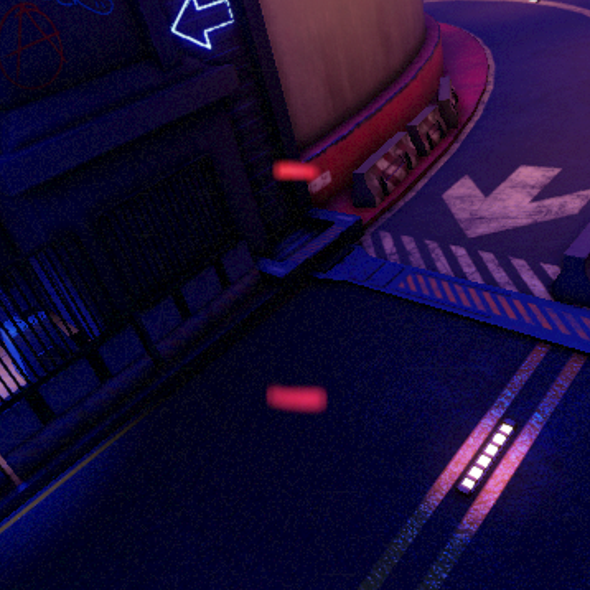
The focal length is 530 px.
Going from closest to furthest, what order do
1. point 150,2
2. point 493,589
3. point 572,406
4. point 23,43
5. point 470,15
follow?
1. point 493,589
2. point 572,406
3. point 23,43
4. point 150,2
5. point 470,15

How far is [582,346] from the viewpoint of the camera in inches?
287

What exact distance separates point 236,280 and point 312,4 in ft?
23.4

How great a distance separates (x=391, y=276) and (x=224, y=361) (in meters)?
3.43

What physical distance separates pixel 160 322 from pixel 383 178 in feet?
20.8

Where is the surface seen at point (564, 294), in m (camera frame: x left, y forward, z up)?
(-4.16, 8.14, 0.03)

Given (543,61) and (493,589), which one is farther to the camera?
(543,61)

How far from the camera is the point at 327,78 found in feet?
42.9

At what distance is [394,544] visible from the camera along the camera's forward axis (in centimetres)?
584

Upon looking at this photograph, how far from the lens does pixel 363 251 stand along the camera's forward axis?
1077 centimetres

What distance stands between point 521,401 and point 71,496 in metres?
6.28

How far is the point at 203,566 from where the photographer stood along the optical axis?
20.4ft

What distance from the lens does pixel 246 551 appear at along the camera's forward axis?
20.4ft

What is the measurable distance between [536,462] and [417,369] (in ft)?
6.87

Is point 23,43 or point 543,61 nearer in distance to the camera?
point 23,43

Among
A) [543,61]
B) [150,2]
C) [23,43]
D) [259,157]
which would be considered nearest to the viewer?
[23,43]

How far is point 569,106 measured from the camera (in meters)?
14.5

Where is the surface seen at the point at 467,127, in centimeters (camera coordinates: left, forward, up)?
(-504, 1518, 492)

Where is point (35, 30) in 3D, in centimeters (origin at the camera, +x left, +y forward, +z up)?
(387, 768, 396)

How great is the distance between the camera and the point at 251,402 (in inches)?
322

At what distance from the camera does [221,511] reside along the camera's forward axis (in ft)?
22.1

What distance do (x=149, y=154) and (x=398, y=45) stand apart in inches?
422

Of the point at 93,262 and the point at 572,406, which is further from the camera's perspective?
the point at 93,262
